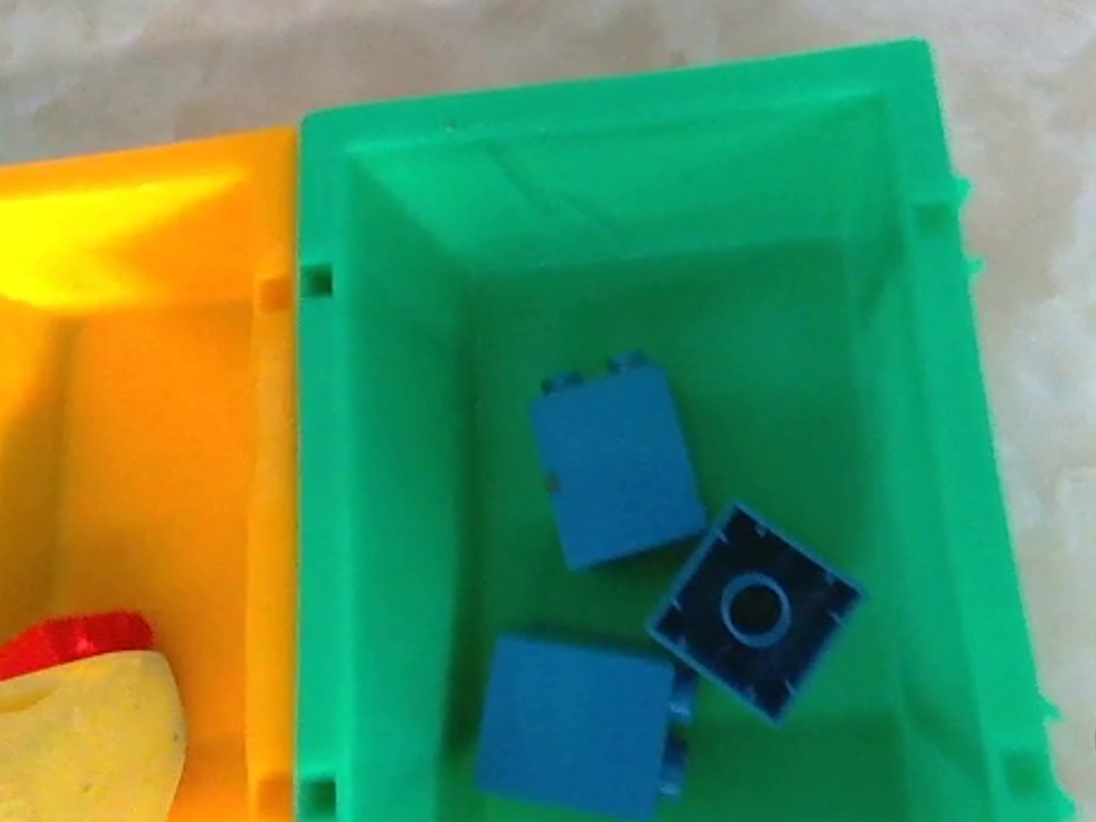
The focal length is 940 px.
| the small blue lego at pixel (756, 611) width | 0.030 metres. |
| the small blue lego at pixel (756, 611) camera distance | 0.188 metres. |
